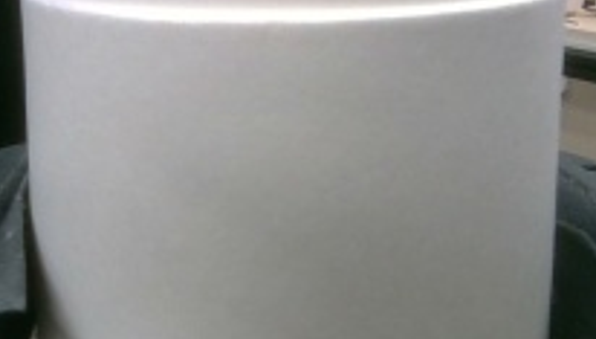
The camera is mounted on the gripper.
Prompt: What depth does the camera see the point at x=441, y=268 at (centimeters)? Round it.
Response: The camera is 6 centimeters from the point at x=441, y=268.

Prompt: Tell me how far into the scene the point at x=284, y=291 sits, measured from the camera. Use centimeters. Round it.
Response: I'd say 6 centimeters.

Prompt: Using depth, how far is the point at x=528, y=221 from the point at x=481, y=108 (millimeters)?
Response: Close to 17 millimeters.

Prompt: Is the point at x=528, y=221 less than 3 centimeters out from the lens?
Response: No

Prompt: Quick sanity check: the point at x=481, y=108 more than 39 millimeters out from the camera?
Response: Yes

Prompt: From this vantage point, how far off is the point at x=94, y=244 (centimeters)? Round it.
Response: Close to 6 centimeters.

